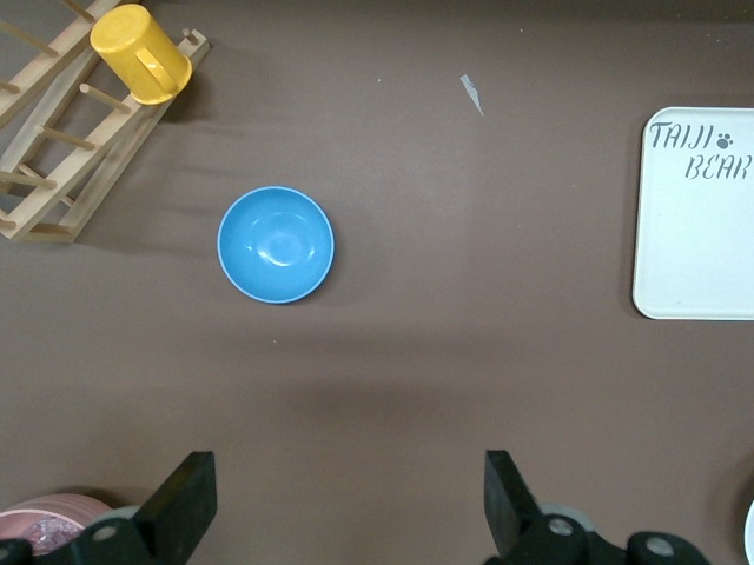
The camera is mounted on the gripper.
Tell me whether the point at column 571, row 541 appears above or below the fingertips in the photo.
Below
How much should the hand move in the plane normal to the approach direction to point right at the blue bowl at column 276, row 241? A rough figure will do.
Left: 5 inches and up: 3 inches
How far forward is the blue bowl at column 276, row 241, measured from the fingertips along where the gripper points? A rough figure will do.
Roughly 16 inches
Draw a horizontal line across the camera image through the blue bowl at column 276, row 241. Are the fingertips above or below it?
Below
